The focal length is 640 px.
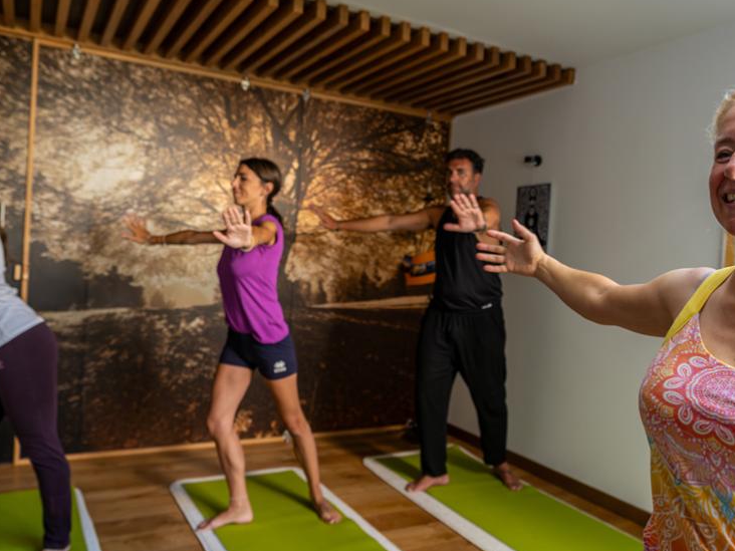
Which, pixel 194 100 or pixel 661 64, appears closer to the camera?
pixel 661 64

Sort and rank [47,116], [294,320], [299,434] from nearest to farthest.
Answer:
[299,434], [47,116], [294,320]

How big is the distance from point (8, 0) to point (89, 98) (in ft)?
2.38

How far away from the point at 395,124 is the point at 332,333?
1633 millimetres

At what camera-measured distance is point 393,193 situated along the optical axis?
188 inches

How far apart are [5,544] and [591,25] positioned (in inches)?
144

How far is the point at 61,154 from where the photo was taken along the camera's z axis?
3.81 m

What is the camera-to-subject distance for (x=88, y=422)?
3980mm

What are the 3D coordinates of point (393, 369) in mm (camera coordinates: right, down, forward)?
(201, 729, 4933)

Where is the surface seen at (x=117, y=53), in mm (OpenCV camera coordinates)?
(-1493, -1332, 3875)

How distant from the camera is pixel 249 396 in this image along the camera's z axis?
4.43m

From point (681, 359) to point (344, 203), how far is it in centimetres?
369

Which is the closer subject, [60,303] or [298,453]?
[298,453]

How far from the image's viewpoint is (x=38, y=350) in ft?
8.31

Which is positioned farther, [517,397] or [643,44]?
[517,397]

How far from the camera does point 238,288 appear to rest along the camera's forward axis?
9.81 feet

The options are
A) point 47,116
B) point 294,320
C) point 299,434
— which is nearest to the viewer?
point 299,434

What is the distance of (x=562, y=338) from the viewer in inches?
154

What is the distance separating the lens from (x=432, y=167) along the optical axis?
4.96 m

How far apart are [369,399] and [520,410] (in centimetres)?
118

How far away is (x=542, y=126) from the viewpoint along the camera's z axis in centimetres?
419

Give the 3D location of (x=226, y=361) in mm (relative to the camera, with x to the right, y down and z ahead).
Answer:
(-674, 414, 3096)

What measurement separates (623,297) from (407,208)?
3.59 m
